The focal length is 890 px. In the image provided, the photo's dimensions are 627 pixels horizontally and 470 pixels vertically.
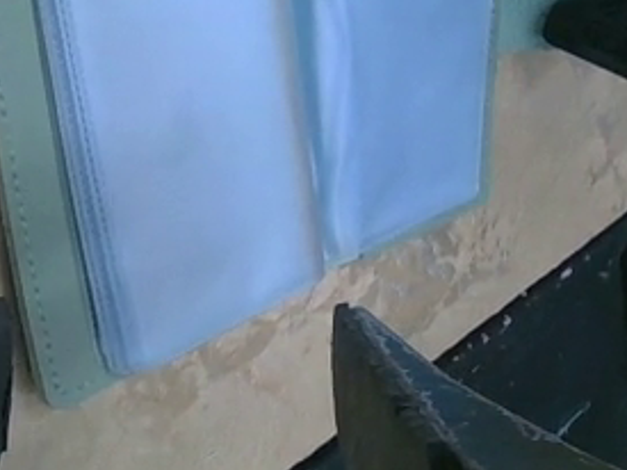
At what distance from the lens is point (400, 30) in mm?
224

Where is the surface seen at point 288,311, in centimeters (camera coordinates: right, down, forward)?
(-0.7, 2.0, 23.6)

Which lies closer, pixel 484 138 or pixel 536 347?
pixel 484 138

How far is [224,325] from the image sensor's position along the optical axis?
0.200m

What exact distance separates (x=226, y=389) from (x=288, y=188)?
0.054 metres

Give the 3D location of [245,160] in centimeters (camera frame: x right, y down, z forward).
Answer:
(-1.6, -1.7, 19.7)

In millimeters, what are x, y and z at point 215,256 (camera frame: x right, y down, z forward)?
(-22, 5, 194)

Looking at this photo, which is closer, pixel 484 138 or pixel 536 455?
pixel 536 455

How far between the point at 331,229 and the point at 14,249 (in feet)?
0.281

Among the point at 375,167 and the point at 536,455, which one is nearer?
the point at 536,455

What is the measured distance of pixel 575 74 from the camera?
0.329m

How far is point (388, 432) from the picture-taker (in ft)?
0.348

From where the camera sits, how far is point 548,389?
1.147ft

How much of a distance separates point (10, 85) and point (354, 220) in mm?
100

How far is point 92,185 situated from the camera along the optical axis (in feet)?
0.560

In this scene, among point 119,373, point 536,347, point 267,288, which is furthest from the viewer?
point 536,347

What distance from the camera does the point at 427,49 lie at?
23.4 cm

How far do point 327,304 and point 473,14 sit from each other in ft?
0.288

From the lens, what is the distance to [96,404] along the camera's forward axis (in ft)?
0.635

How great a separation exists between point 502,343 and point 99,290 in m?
0.182

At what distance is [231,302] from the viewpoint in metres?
0.200

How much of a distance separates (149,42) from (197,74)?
0.014 metres

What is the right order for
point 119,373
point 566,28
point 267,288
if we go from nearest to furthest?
point 119,373, point 267,288, point 566,28
